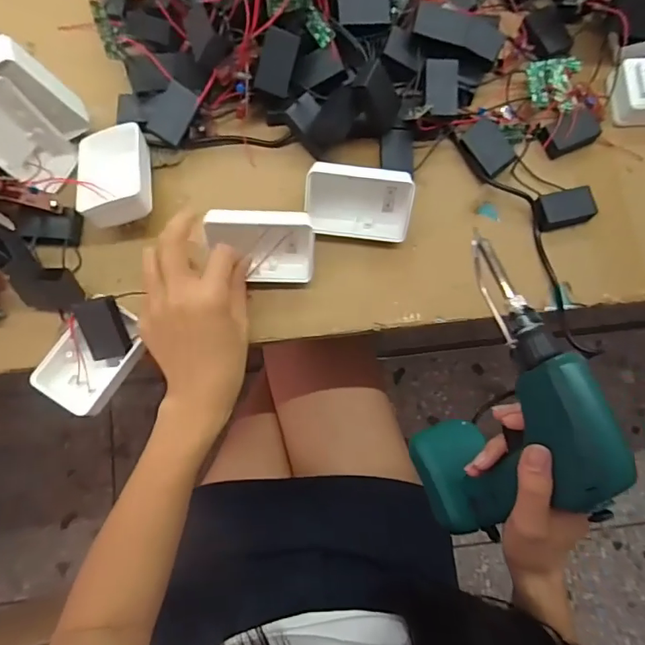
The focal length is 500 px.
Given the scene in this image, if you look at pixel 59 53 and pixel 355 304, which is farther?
pixel 59 53

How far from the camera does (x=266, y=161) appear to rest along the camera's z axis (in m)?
0.477

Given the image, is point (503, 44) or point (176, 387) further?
point (503, 44)

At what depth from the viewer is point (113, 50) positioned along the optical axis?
472 millimetres

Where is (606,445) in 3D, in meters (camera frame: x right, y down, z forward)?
(0.158, 0.069, 0.268)

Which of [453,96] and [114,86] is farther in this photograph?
[114,86]

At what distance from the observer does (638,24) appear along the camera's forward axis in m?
0.486

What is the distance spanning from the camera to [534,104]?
1.577 ft

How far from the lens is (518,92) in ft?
1.621

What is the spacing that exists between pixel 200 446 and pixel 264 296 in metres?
0.143

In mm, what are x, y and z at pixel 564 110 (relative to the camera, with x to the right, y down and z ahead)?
(225, -193, 475)

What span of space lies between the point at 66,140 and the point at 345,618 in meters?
0.478

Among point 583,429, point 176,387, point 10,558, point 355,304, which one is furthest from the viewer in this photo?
point 10,558

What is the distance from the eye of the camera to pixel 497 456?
346 mm

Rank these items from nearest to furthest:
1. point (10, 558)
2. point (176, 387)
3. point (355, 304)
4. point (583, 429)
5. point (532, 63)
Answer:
1. point (583, 429)
2. point (176, 387)
3. point (355, 304)
4. point (532, 63)
5. point (10, 558)

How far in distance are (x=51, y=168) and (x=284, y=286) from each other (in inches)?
9.41

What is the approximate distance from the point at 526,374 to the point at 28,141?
17.63 inches

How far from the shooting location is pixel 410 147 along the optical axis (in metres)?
0.467

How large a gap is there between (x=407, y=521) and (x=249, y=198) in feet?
1.253

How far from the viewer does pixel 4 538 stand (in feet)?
3.444

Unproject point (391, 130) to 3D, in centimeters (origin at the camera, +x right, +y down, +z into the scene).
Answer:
(6.5, -17.4, 47.5)

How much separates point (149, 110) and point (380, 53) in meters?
0.212

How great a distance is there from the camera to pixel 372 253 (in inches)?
18.15
